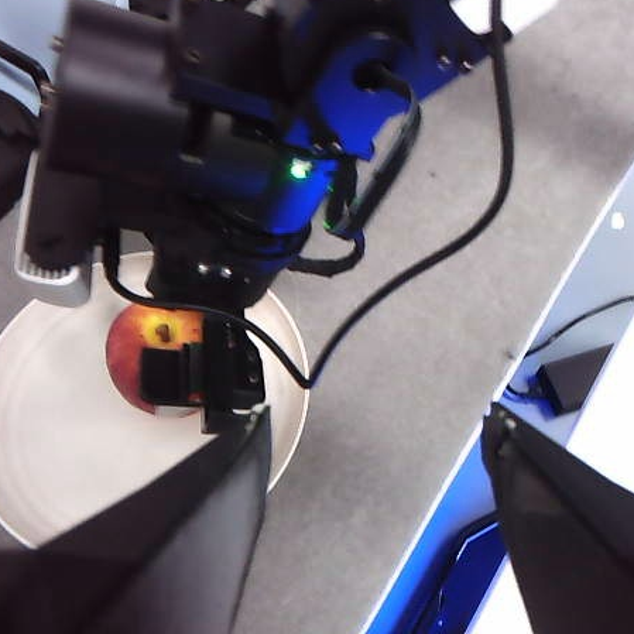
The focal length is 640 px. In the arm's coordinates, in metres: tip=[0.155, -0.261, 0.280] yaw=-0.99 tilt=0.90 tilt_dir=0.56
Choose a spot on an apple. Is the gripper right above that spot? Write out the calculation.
Apple: pixel (127, 338)
Spot straight below the gripper: (371, 594)
Offset right in the picture ≈ -0.128 m
Offset up in the picture ≈ 0.113 m
Picture right, in the arm's axes = (cos(yaw), sin(yaw)) = (cos(-0.99), sin(-0.99)) = (0.549, -0.836)
Picture up, in the arm's axes = (-sin(yaw), cos(yaw)) = (0.836, 0.549)
Move = offset right × picture right + offset up × picture up = -0.128 × (0.549, -0.836) + 0.113 × (0.836, 0.549) = (0.024, 0.169) m
Target = tip + move = (0.155, -0.261) + (0.024, 0.169) = (0.179, -0.092) m
Length of the move = √(0.024² + 0.169²) = 0.171 m
Lined up (within 0.02 m)? 0.171 ≥ 0.02, so no
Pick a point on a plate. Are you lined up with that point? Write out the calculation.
Plate: pixel (45, 466)
Spot straight below the gripper: (371, 594)
Offset right in the picture ≈ -0.197 m
Offset up in the picture ≈ 0.070 m
Picture right, in the arm's axes = (cos(yaw), sin(yaw)) = (cos(-0.99), sin(-0.99)) = (0.549, -0.836)
Picture up, in the arm's axes = (-sin(yaw), cos(yaw)) = (0.836, 0.549)
Move = offset right × picture right + offset up × picture up = -0.197 × (0.549, -0.836) + 0.070 × (0.836, 0.549) = (-0.050, 0.203) m
Target = tip + move = (0.155, -0.261) + (-0.050, 0.203) = (0.105, -0.058) m
Length of the move = √((-0.050)² + 0.203²) = 0.209 m
Lined up (within 0.02 m)? 0.209 ≥ 0.02, so no
